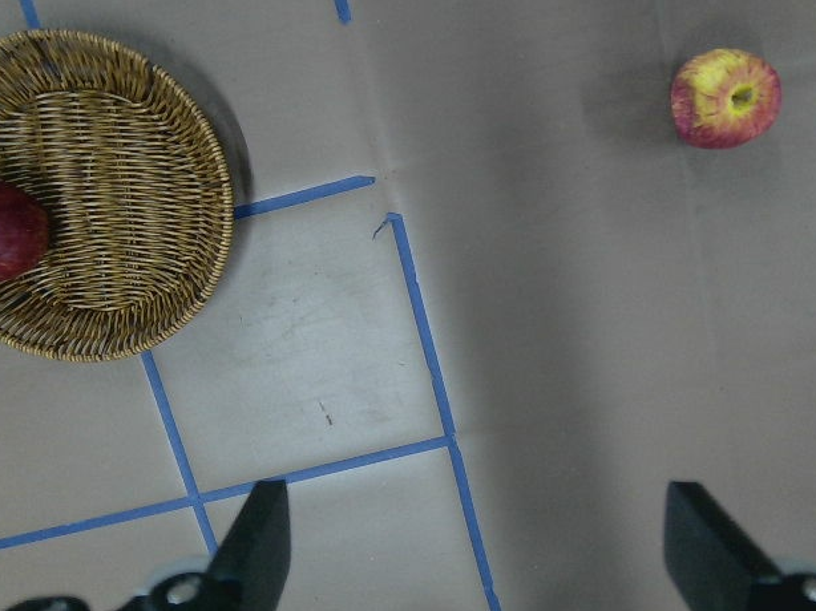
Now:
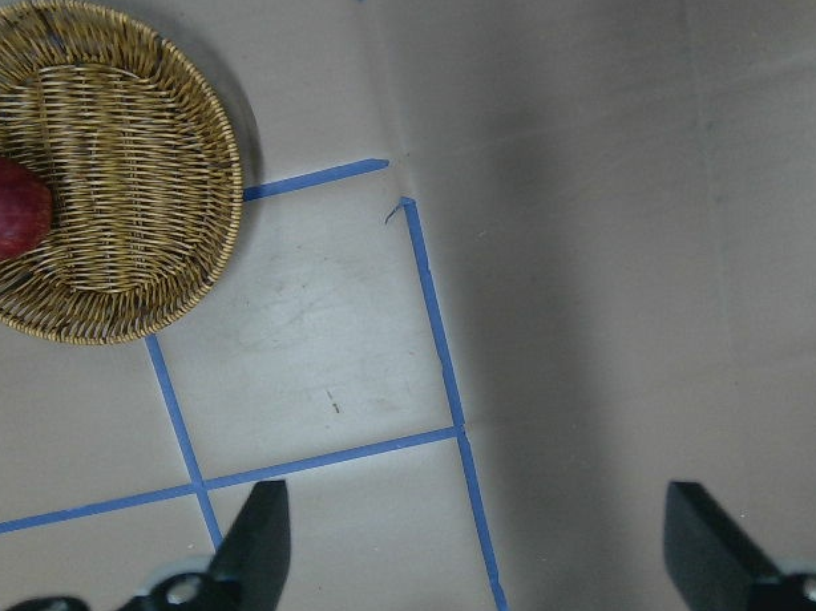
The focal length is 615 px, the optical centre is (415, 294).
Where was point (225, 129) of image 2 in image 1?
[215, 150]
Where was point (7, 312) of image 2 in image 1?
[5, 331]
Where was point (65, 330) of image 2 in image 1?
[62, 347]
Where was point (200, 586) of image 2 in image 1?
on the gripper
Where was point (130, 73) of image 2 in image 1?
[123, 98]
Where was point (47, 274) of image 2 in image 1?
[44, 293]
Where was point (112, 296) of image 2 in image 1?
[108, 314]
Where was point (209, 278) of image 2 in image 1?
[201, 294]
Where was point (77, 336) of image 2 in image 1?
[74, 354]
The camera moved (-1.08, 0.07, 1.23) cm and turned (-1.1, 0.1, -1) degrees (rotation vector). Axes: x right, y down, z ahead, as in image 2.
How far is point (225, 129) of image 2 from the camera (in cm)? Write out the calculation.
Match in image 1: (215, 150)
Lens distortion: small
Corrected for the turn = (215, 150) rotated by (1.1, -0.1, 1) degrees = (216, 134)
Disparity in x = 216 - 225 = -9 px, too small to triangulate
Estimated depth ~ 44.2 cm
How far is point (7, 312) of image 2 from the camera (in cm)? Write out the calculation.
Match in image 1: (5, 331)
Lens distortion: small
Corrected for the turn = (5, 331) rotated by (1.1, -0.1, 1) degrees = (3, 312)
Disparity in x = 3 - 7 = -4 px, too small to triangulate
Estimated depth ~ 47.6 cm
